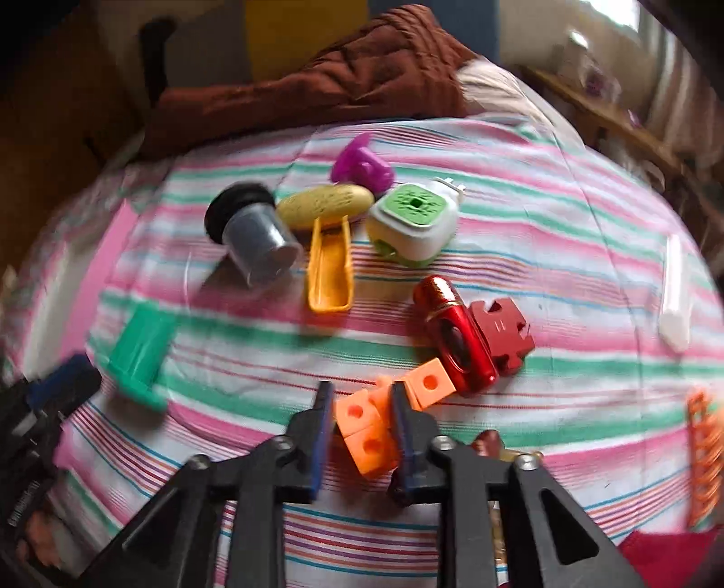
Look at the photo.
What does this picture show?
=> It shows a black gripper at some orange cubes, with various small colourful items scattered on a striped cloth.
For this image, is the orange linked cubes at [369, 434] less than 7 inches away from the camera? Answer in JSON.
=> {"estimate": true}
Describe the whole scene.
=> An assortment of small, colourful objects is spread over a light fabric with pink, green and blue stripes. Black gripper jaws reach in from the bottom around some orange cubes. A bunched-up brown cloth lies along the far side, and a wooden shelf or table stands in the background on the right.
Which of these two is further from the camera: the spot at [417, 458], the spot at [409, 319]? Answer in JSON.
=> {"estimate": "spot at [409, 319]"}
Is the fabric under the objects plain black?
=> No, it is a light fabric with colourful stripes.
